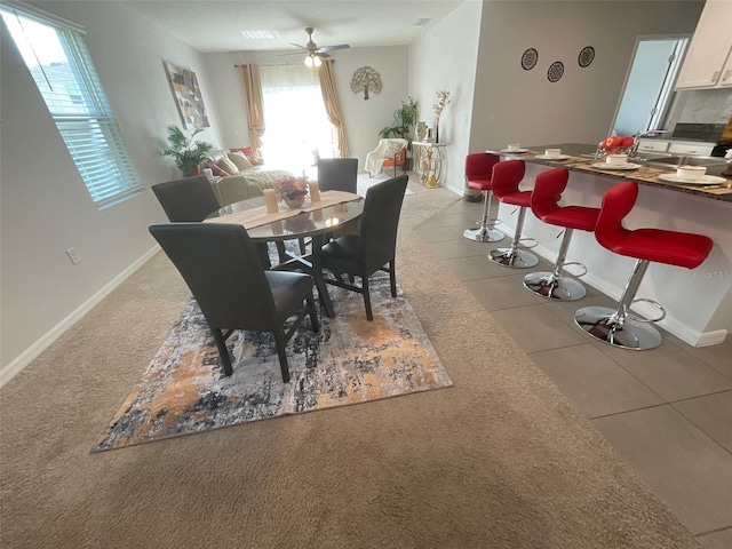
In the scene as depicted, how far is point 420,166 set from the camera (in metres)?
6.07

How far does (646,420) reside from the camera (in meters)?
1.29

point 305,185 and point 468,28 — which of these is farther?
point 468,28

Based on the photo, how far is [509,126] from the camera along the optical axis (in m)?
4.21

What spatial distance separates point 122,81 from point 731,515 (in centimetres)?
534

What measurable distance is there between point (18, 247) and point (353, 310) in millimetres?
2206

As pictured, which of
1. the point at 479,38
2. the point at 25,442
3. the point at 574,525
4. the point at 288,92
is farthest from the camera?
the point at 288,92

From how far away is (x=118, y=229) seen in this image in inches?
111

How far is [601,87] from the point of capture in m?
4.14

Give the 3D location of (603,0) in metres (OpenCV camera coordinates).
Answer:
(2.99, -3.45, 3.68)

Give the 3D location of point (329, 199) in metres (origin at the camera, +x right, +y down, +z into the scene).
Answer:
(-0.27, -0.56, 2.19)

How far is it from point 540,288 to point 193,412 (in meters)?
2.38

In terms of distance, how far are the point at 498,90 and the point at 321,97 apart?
13.5 ft

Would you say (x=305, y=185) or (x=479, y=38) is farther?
(x=479, y=38)

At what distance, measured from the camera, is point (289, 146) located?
22.9ft

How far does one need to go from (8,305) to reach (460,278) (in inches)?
120

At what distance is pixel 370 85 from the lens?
21.8 feet

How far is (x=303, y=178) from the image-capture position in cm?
207

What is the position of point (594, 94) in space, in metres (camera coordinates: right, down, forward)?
(3.26, -2.57, 4.16)

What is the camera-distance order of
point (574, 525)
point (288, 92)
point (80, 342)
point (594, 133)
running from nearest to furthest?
1. point (574, 525)
2. point (80, 342)
3. point (594, 133)
4. point (288, 92)

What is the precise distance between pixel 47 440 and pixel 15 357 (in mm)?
811

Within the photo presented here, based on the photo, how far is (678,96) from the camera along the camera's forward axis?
3701 mm

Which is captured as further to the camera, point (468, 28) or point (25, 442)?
point (468, 28)
